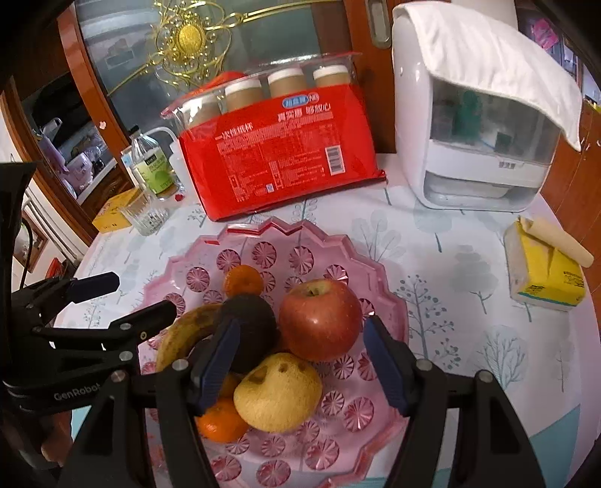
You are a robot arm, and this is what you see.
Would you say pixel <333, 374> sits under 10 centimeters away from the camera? no
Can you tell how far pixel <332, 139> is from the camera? ~28.9 centimeters
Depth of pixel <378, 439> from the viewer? ~10.8 centimeters
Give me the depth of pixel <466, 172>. ~21.4 centimeters
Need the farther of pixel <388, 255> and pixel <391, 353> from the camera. pixel <388, 255>
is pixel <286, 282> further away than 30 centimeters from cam no
